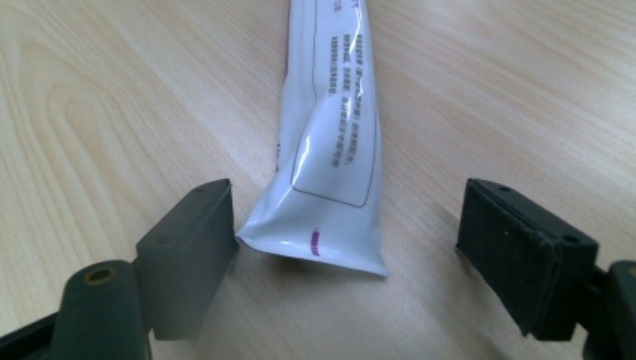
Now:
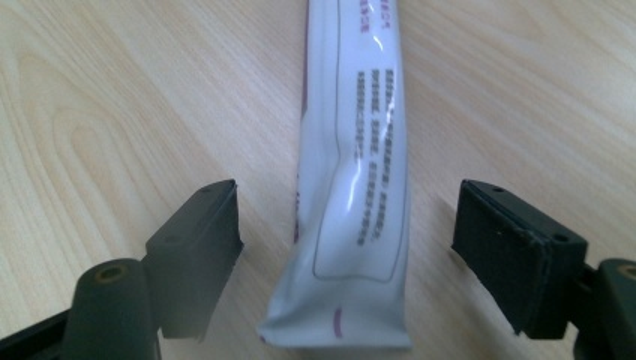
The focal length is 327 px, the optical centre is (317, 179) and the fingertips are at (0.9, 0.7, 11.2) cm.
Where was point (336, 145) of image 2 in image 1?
[313, 91]
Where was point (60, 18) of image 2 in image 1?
[67, 18]
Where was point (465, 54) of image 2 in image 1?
[426, 45]
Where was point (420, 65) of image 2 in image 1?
[388, 52]
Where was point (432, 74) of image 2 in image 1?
[399, 59]
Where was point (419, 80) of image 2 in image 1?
[387, 63]
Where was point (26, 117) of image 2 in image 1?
[22, 93]
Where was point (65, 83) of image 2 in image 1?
[64, 66]
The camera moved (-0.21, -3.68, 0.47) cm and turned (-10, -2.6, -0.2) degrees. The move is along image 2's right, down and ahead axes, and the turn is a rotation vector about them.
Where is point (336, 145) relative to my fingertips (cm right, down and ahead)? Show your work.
Same point in image 1: (313, 91)
Lens distortion: small
Corrected for the turn = (313, 91) rotated by (10, 2.6, 0.2) degrees = (329, 26)
Parallax in y = 26 - 145 = -119 px
Pixels from centre = 26 - 179 = -153 px
Depth = (focal length × move down - pixels from centre × move ahead) / parallax = (327 × (-3.68) - (-153) × 0.47) / (-119) = (-1203.36 - (-71.91)) / (-119) = -1131.45 / (-119) = 9.5 cm
Right of the camera = (x - centre x) × depth / focal length = (336 - 317) × 9.5 / 327 = 0.6 cm
Down from the camera = (y - centre y) × depth / focal length = (145 - 179) × 9.5 / 327 = -1.0 cm
From the fingertips = (right, down, depth) - fingertips = (0.6, -1.0, 9.5) - (0.9, 0.7, 11.2) = (-0.3, -1.7, -1.7) cm
Between the fingers? no
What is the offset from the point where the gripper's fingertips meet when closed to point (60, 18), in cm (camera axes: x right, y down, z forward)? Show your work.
Same point in image 1: (67, 18)
Lens distortion: small
Corrected for the turn = (67, 18) rotated by (10, 2.6, 0.2) degrees = (65, -54)
Parallax in y = -54 - 18 = -72 px
Pixels from centre = -54 - 179 = -233 px
Depth = (focal length × move down - pixels from centre × move ahead) / parallax = (327 × (-3.68) - (-233) × 0.47) / (-72) = (-1203.36 - (-109.51)) / (-72) = -1093.85 / (-72) = 15.2 cm
Right of the camera = (x - centre x) × depth / focal length = (60 - 317) × 15.2 / 327 = -11.9 cm
Down from the camera = (y - centre y) × depth / focal length = (18 - 179) × 15.2 / 327 = -7.5 cm
From the fingertips = (right, down, depth) - fingertips = (-11.9, -7.5, 15.2) - (0.9, 0.7, 11.2) = (-12.8, -8.2, 4.0) cm
Between the fingers? no
